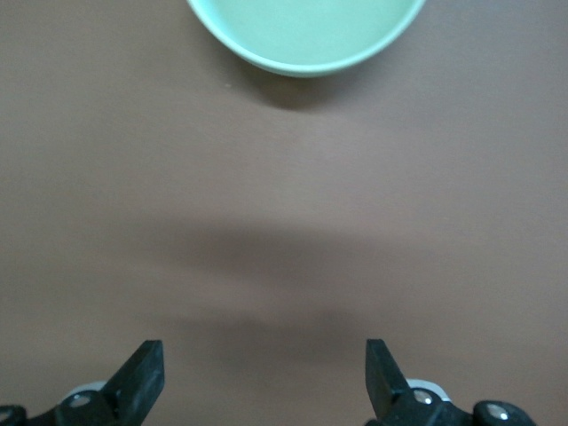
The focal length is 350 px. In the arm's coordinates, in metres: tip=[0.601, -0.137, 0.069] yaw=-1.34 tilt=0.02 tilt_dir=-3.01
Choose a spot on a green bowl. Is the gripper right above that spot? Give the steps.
Green bowl: pixel (290, 37)
Going straight down, the gripper lands at: (272, 294)
Error right in the image ≈ 0.016 m
Error up in the image ≈ 0.166 m
Image right, in the arm's axes = (cos(yaw), sin(yaw)) = (cos(-1.34), sin(-1.34)) = (0.229, -0.973)
Image up, in the arm's axes = (-sin(yaw), cos(yaw)) = (0.973, 0.229)
Move = error right × image right + error up × image up = 0.016 × (0.229, -0.973) + 0.166 × (0.973, 0.229) = (0.165, 0.022) m
Goal = tip + move = (0.601, -0.137) + (0.165, 0.022) = (0.766, -0.115) m
Length of the move = √(0.165² + 0.022²) = 0.166 m
Lined up (within 0.02 m)? 0.166 ≥ 0.02, so no
